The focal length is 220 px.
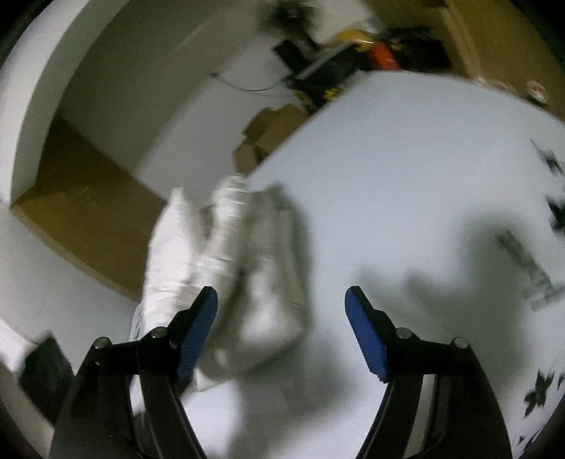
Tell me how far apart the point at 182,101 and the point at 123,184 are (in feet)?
2.654

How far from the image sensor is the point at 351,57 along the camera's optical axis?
3.337 feet

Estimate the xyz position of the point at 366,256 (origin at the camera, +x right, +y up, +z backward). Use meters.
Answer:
(0.092, -0.021, -0.225)

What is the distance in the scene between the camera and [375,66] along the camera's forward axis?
1.077 m

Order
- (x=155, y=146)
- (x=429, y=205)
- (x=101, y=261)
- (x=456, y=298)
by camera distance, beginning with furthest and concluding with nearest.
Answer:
(x=155, y=146)
(x=101, y=261)
(x=429, y=205)
(x=456, y=298)

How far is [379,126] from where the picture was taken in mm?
335

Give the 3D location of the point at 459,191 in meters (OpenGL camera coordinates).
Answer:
(0.198, 0.051, -0.178)

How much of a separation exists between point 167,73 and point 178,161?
0.788 metres

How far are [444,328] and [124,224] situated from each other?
1.588m

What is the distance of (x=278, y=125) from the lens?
3.976ft

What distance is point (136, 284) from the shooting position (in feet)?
3.307

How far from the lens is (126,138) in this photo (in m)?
1.375

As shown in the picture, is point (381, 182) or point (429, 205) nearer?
point (429, 205)

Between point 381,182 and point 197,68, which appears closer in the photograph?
point 381,182

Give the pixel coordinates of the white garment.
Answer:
[226, 265]

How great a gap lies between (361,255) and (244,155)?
4.105ft

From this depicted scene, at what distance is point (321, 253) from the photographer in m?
0.272

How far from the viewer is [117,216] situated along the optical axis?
1.162 metres
